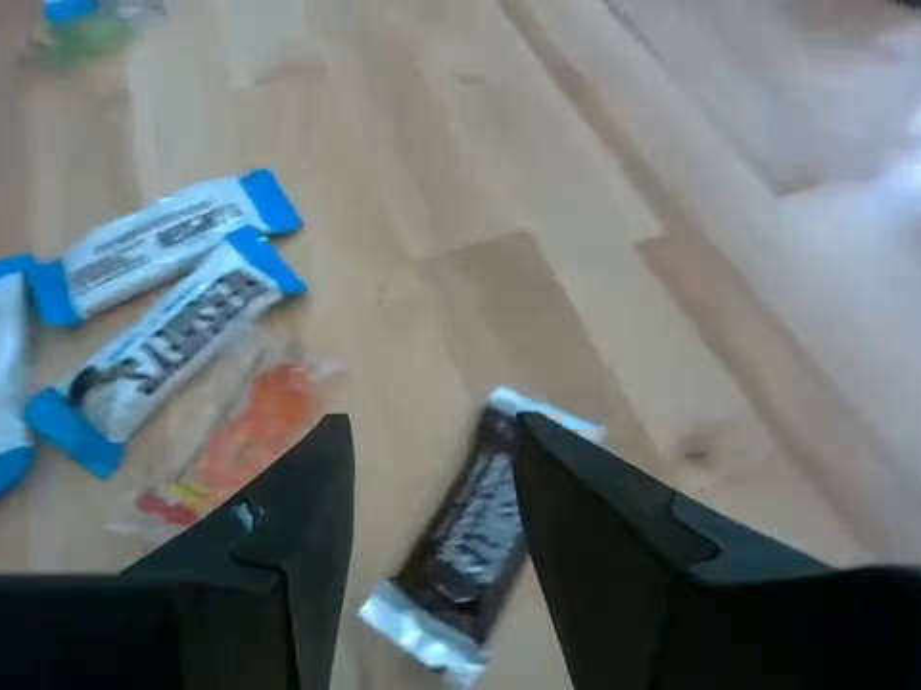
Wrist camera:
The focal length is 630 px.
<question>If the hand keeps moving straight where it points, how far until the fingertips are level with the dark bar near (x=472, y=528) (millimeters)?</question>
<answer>40</answer>
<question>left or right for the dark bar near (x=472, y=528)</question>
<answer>right</answer>
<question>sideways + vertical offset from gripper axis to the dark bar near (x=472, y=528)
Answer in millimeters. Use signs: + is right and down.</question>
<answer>11, 48</answer>
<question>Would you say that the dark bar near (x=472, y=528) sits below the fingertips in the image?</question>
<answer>yes</answer>
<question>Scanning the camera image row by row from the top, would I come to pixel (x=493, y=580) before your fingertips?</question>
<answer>no</answer>
